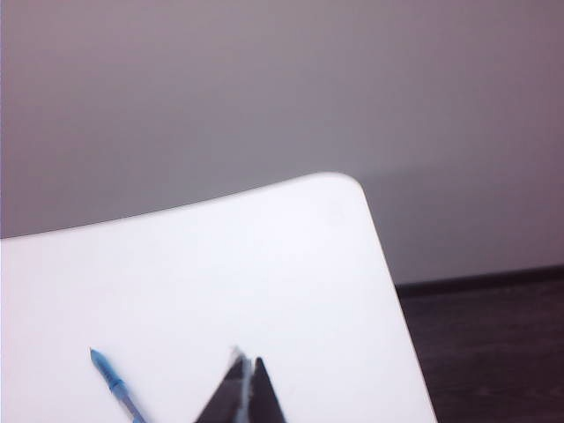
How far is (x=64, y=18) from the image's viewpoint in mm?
646

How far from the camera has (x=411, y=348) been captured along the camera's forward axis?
0.988 feet

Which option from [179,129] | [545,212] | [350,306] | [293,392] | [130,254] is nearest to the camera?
[293,392]

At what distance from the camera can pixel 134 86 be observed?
72.1cm

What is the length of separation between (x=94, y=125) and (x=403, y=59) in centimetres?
58.3

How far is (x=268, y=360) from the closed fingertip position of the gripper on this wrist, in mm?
229

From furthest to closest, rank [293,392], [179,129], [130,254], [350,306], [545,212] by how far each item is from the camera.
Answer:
[545,212] > [179,129] > [130,254] > [350,306] > [293,392]

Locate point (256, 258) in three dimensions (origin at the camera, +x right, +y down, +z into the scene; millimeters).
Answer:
(-31, 49, 401)

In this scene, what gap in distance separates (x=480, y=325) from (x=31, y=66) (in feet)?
3.873

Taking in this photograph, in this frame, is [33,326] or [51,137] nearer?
[33,326]

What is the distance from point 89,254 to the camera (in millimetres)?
451

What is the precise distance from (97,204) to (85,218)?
0.199 ft

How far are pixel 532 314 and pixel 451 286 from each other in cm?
21.0

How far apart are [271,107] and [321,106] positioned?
93 millimetres

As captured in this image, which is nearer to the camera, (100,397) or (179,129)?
(100,397)

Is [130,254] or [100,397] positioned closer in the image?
[100,397]

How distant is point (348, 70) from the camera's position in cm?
71.2

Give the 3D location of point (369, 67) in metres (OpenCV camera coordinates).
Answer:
(0.146, -0.252, 0.709)

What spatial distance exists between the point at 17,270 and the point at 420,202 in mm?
781

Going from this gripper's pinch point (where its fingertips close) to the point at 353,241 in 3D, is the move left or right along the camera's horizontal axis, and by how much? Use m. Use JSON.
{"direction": "right", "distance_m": 0.075}

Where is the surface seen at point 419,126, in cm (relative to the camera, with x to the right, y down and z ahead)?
(26.0, -16.5, 79.2)

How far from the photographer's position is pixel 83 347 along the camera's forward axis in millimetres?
351

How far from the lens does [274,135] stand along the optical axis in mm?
793

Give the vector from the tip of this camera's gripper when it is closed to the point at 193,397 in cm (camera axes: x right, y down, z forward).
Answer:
(-6.0, 10.1, 20.0)

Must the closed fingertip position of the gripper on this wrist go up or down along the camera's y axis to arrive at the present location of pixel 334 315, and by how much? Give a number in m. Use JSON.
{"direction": "down", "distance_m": 0.050}

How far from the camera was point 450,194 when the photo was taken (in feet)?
3.005

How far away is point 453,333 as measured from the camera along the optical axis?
1.080 metres
